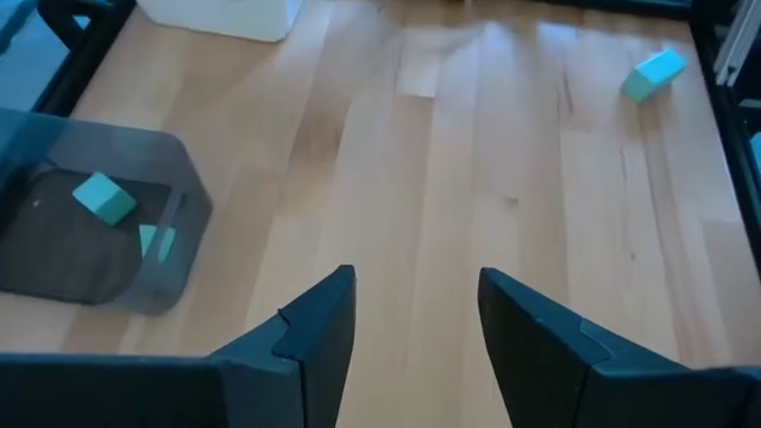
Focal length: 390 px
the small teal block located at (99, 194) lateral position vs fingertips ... 0.264 m left.
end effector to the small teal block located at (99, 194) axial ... 0.229 m.
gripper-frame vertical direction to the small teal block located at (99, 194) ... Down.
